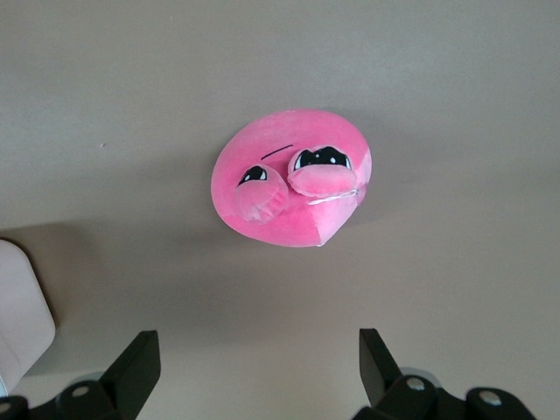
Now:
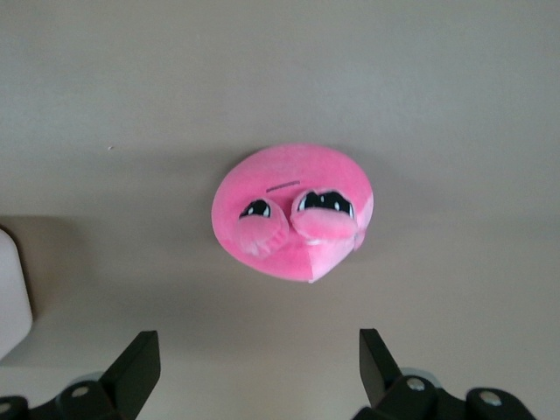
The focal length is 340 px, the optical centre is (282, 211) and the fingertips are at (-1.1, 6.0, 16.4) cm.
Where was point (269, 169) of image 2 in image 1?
[261, 137]
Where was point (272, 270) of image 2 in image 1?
[278, 239]
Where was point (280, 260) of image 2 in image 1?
[284, 225]
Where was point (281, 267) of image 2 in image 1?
[287, 233]
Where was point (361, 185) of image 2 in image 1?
[356, 140]
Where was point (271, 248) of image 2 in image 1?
[273, 210]
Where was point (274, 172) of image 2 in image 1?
[266, 140]
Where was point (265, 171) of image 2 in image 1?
[257, 140]
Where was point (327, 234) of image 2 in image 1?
[327, 188]
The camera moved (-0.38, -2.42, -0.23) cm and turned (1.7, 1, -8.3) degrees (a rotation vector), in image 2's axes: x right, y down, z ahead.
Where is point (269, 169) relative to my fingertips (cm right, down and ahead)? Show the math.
In image 1: (261, 137)
Lens distortion: small
Corrected for the turn = (261, 137) rotated by (-1.7, -1, 8.3) degrees = (265, 145)
Disparity in y = 145 - 169 = -24 px
Pixels from centre = 145 - 211 = -66 px
Depth = (focal length * move down - pixels from centre * move ahead) / disparity = (340 * (-2.42) - (-66) * (-0.23)) / (-24) = (-822.8 - 15.18) / (-24) = -837.98 / (-24) = 34.9 cm
Right of the camera = (x - centre x) * depth / focal length = (269 - 282) * 34.9 / 340 = -1.3 cm
Down from the camera = (y - centre y) * depth / focal length = (169 - 211) * 34.9 / 340 = -4.3 cm
From the fingertips = (right, down, depth) - fingertips = (-1.3, -4.3, 34.9) - (-1.1, 6.0, 16.4) = (-0.2, -10.3, 18.5) cm
Between the fingers? no
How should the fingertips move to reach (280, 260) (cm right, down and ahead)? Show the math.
In image 1: (284, 225)
Lens distortion: small
Corrected for the turn = (284, 225) rotated by (-1.7, -1, 8.3) degrees = (275, 235)
Disparity in y = 235 - 260 = -25 px
Pixels from centre = 235 - 211 = 24 px
Depth = (focal length * move down - pixels from centre * move ahead) / disparity = (340 * (-2.42) - 24 * (-0.23)) / (-25) = (-822.8 - (-5.52)) / (-25) = -817.28 / (-25) = 32.7 cm
Right of the camera = (x - centre x) * depth / focal length = (280 - 282) * 32.7 / 340 = -0.2 cm
Down from the camera = (y - centre y) * depth / focal length = (260 - 211) * 32.7 / 340 = 4.7 cm
From the fingertips = (right, down, depth) - fingertips = (-0.2, 4.7, 32.7) - (-1.1, 6.0, 16.4) = (0.9, -1.3, 16.3) cm
Between the fingers? no
